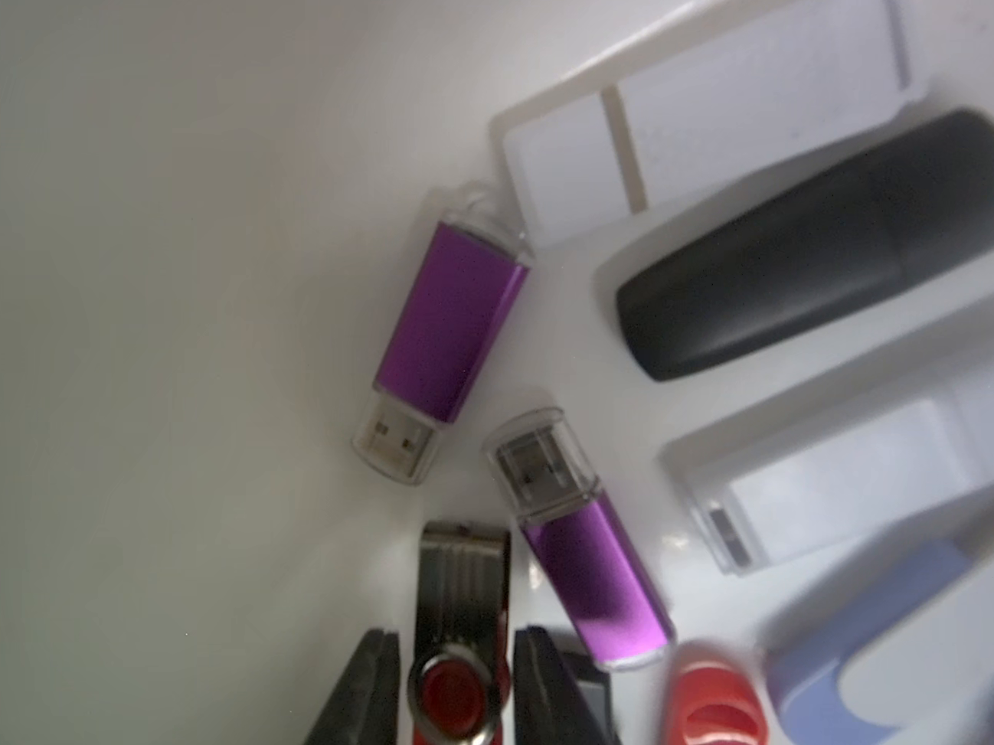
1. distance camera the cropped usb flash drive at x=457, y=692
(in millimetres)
87
